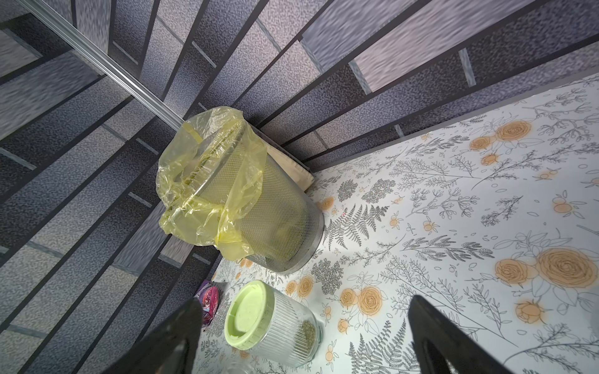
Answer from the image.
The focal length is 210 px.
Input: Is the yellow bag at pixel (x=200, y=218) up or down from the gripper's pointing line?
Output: Down.
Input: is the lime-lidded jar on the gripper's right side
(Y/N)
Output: N.
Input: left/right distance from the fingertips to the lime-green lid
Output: 7.1 centimetres left.
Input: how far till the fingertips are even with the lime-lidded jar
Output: 10.7 centimetres.
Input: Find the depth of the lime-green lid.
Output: 29.5 centimetres.
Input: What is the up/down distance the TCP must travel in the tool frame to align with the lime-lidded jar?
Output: 18.7 centimetres down.
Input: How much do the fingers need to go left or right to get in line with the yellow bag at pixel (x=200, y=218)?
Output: 16.2 centimetres left.
